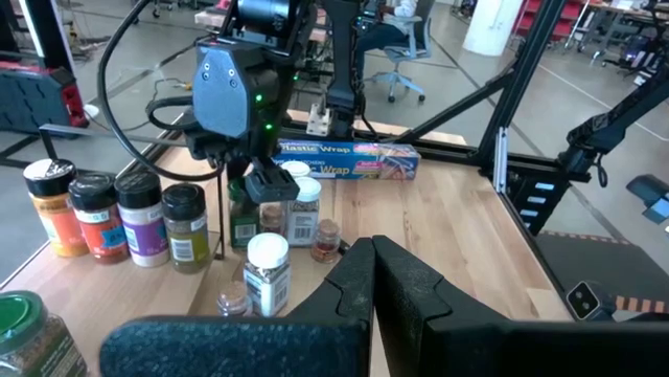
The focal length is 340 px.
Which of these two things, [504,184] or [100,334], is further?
[504,184]

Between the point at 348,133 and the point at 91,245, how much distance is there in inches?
21.94

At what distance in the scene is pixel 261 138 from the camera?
0.37 m

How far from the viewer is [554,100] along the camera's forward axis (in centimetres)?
387.2

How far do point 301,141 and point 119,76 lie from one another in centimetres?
319.5

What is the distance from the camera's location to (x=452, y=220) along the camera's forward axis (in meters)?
0.65

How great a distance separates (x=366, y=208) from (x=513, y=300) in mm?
281

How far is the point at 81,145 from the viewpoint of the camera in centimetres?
212.3

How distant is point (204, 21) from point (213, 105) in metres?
2.12

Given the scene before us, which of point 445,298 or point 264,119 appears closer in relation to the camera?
point 445,298

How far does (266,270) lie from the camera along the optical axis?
1.209ft

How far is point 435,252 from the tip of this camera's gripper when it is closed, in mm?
489

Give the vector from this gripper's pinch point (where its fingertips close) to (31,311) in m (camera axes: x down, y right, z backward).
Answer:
(0.066, -0.225, -0.127)

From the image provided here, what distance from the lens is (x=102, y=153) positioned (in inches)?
82.02

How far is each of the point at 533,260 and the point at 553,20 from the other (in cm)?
45.6

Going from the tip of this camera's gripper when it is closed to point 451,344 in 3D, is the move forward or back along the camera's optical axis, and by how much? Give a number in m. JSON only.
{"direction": "back", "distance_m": 0.062}

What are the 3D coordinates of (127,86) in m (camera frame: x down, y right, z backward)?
(-0.925, -1.853, -2.964)

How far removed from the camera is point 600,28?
5281mm

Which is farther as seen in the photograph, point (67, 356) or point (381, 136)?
point (381, 136)

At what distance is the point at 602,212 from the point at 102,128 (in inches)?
135.60

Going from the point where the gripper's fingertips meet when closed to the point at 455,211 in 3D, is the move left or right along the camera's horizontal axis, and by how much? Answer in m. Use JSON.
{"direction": "right", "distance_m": 0.226}

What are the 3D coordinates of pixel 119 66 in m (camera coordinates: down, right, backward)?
(-1.216, -2.118, -3.271)

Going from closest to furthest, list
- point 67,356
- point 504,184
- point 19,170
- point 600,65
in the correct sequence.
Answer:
1. point 67,356
2. point 504,184
3. point 19,170
4. point 600,65

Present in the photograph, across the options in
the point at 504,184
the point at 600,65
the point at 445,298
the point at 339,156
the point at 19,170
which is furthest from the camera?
the point at 600,65

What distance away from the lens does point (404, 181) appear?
0.73 m

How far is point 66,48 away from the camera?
2.14 meters

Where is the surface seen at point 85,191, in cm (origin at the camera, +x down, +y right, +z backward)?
(0.0, -26.1, -34.8)
